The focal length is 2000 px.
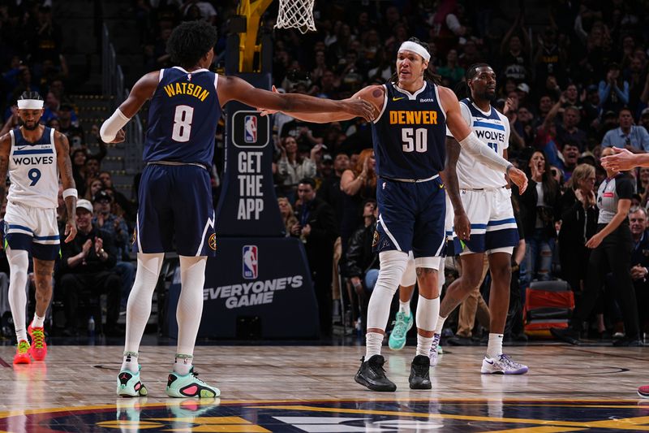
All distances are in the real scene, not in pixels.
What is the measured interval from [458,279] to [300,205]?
375 inches

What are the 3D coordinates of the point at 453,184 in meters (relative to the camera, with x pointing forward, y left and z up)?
(14.79, -0.95, 0.23)

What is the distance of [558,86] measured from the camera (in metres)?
34.9

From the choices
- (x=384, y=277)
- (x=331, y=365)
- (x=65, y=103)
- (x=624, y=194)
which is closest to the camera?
(x=384, y=277)

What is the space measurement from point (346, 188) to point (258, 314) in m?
3.38

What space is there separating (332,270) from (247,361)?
829 cm

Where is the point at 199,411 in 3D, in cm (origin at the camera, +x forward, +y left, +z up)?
(1100, 69, -107)

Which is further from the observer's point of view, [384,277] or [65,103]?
[65,103]

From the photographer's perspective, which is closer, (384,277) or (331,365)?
(384,277)

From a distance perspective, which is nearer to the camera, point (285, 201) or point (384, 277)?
point (384, 277)

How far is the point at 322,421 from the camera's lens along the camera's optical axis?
10367mm

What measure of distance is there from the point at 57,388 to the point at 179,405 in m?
1.92

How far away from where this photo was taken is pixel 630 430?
10186 millimetres

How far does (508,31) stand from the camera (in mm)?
37867

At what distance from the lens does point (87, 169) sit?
28.0 m

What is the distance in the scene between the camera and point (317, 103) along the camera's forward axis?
12.5 m

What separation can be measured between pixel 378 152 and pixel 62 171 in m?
5.08

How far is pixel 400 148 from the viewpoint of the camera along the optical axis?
13614 mm

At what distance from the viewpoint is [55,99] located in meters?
31.8

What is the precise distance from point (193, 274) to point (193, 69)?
51.0 inches

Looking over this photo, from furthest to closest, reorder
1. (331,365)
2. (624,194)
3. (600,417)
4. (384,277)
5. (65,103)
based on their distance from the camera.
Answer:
(65,103), (624,194), (331,365), (384,277), (600,417)

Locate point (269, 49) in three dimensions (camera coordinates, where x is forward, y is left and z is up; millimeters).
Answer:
(22218, 610, 1861)

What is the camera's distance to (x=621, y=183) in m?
22.0
